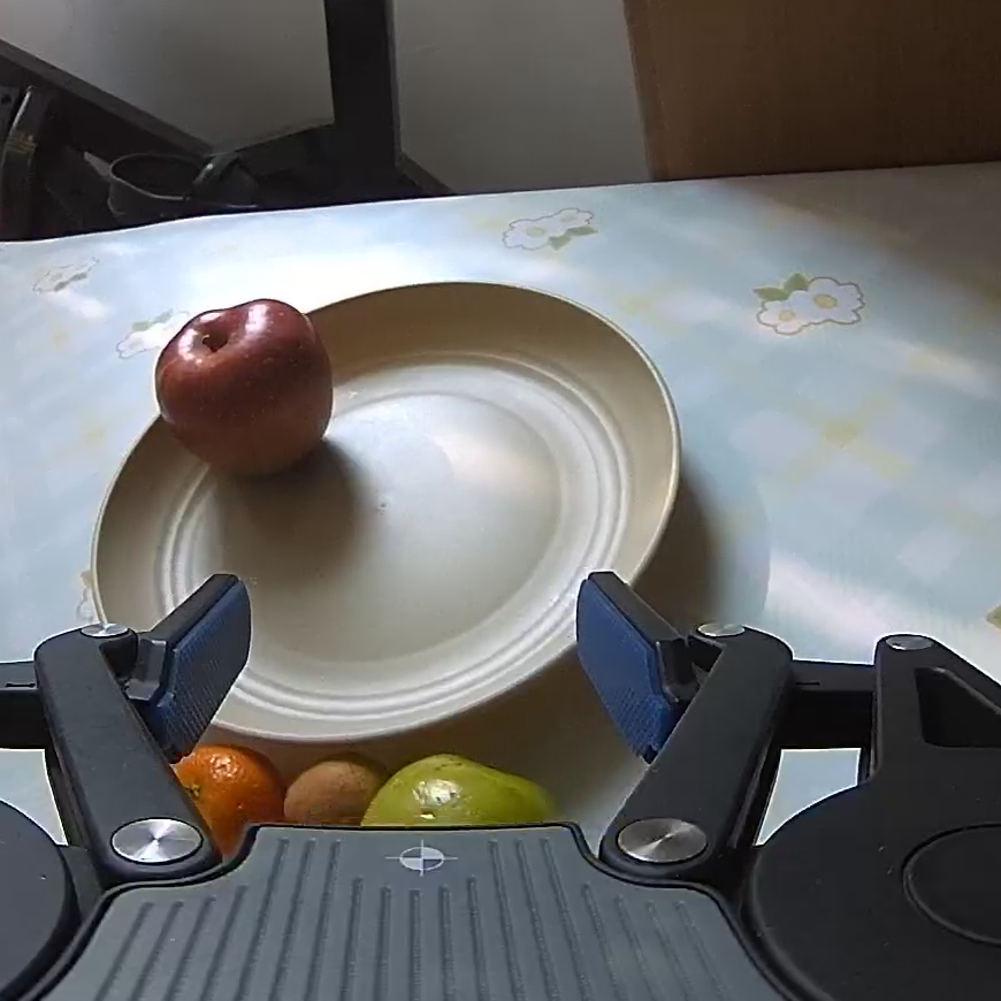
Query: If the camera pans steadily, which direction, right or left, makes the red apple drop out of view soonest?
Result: right
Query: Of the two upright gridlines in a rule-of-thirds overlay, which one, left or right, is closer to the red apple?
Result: left
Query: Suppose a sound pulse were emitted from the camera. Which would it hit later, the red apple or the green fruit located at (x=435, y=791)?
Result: the red apple
